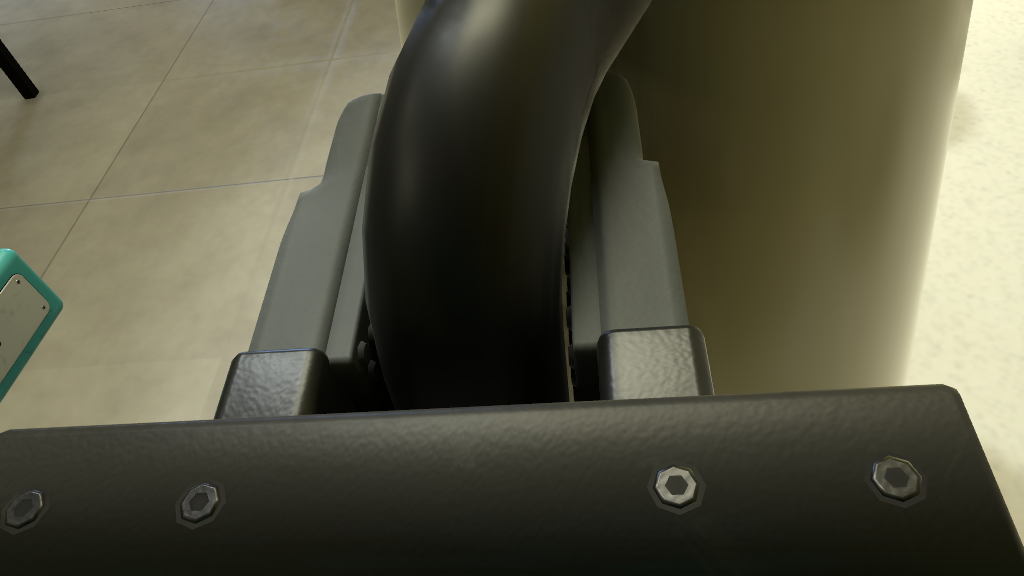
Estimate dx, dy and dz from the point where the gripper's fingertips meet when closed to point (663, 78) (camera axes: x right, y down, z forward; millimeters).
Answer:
(28, -15, -6)

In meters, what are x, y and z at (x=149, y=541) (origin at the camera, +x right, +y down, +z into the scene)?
(-0.033, 0.023, 0.066)

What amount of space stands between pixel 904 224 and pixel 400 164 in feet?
0.42

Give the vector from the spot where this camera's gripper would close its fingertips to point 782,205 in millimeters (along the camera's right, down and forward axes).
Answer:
(54, 5, 10)

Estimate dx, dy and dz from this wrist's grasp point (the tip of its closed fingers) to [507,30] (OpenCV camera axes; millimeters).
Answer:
(2, -6, -53)

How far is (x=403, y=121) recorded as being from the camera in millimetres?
77

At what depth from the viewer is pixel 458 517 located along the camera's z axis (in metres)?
0.06

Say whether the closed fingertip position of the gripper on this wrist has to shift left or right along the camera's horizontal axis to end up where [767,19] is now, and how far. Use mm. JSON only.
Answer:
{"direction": "right", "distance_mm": 43}

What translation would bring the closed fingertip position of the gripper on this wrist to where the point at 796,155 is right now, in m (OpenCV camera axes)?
(0.054, -0.003, 0.003)

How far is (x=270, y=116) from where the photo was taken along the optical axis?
222.4cm

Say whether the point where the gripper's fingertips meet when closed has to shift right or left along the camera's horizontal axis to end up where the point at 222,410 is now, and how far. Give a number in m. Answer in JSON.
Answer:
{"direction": "left", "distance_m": 0.030}

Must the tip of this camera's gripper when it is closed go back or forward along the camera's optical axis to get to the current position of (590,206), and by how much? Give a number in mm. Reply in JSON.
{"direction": "back", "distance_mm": 35}

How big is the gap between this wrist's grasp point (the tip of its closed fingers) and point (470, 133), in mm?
56

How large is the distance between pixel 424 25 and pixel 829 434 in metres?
0.06

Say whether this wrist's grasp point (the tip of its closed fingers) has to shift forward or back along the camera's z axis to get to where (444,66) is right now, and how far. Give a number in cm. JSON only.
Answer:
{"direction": "back", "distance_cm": 5.3}

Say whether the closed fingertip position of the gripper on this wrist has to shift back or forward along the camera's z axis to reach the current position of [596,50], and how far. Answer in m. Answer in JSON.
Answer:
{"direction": "back", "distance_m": 0.044}

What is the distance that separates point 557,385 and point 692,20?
6.5 centimetres

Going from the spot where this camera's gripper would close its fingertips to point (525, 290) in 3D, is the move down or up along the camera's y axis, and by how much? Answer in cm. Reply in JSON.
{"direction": "down", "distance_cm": 2.1}

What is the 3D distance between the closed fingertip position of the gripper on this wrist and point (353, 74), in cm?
233.1

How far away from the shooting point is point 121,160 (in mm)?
2192
